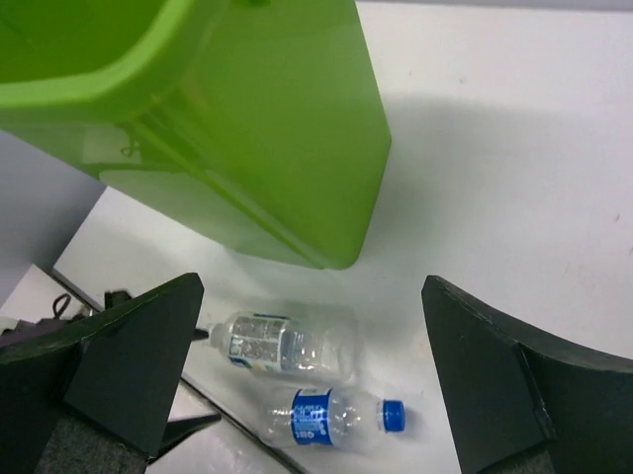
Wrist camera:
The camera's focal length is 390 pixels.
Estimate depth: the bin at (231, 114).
around 243 mm
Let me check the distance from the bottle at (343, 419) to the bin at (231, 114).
around 315 mm
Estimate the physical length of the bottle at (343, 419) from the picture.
around 155 mm
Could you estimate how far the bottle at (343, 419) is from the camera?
around 395 mm
